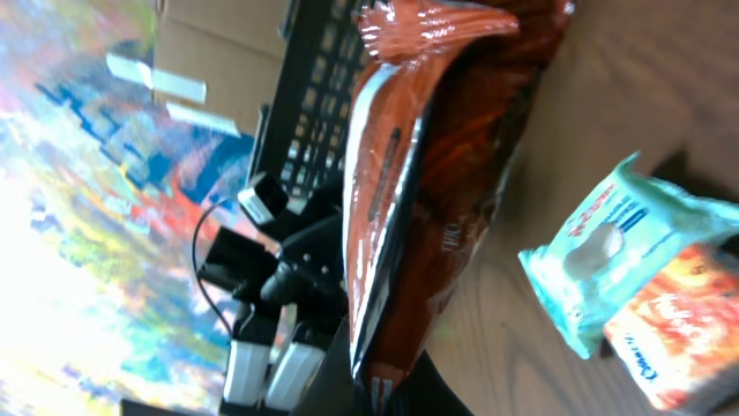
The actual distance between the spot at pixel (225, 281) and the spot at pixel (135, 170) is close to 829 millimetres.
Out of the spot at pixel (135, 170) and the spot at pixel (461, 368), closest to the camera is the spot at pixel (461, 368).
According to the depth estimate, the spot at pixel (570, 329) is 239 millimetres from the camera.
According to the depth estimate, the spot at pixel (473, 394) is 360 millimetres from the camera.
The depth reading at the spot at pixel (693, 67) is 241 millimetres.
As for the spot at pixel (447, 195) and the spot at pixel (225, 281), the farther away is the spot at pixel (225, 281).
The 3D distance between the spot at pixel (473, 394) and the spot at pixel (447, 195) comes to 351 millimetres.
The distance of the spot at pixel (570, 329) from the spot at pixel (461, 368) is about 182 millimetres.
